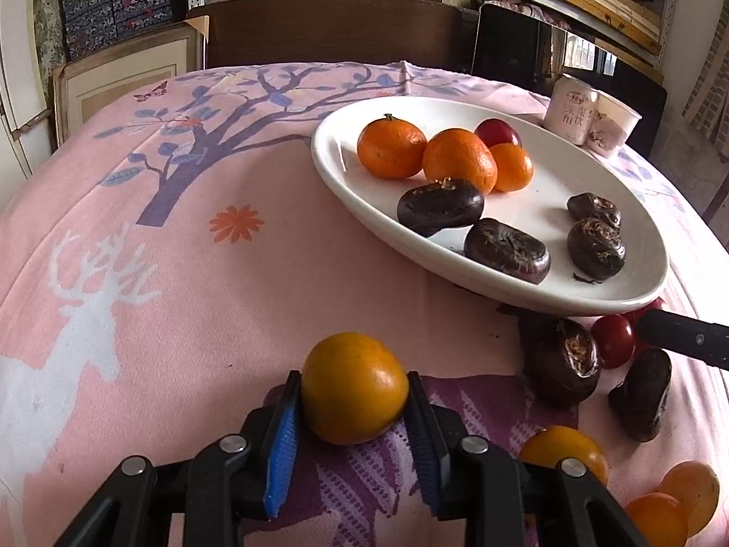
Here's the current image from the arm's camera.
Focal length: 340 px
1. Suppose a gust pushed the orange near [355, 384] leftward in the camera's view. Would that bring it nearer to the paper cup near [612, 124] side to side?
no
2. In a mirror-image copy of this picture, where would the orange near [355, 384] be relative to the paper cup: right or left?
right
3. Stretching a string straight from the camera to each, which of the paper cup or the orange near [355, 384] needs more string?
the paper cup
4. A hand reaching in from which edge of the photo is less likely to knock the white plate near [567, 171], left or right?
left
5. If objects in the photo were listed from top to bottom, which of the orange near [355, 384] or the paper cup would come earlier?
the paper cup
